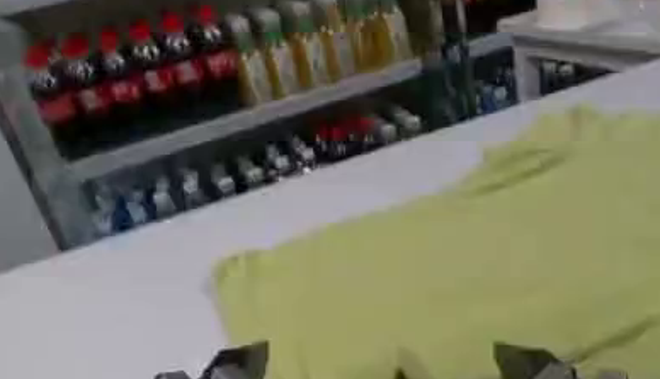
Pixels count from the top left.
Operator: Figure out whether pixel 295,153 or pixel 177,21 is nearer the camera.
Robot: Pixel 177,21.
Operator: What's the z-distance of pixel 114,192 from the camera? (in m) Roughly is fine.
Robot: 1.5 m.
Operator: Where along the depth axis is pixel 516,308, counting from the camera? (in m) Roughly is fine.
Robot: 0.3 m.
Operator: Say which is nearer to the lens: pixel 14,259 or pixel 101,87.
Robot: Pixel 101,87.
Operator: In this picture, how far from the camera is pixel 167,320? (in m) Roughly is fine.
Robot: 0.4 m.
